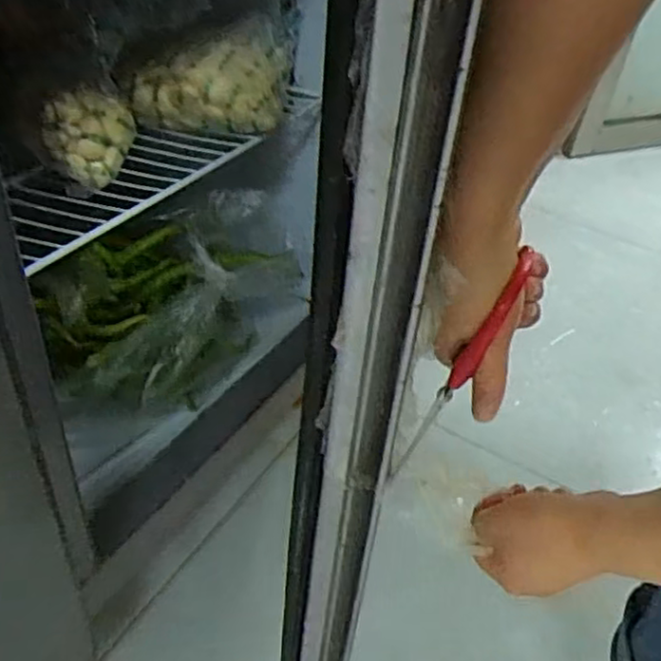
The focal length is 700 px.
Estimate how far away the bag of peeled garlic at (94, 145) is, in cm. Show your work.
Endpoints: (91, 86), (91, 192)
Actual span ~ 10.2 cm
Span in pixels = 192 - 86 = 106 px
Depth = focal length * actual span / span in pixels = 700 * 10.2 / 106 = 67.4 cm
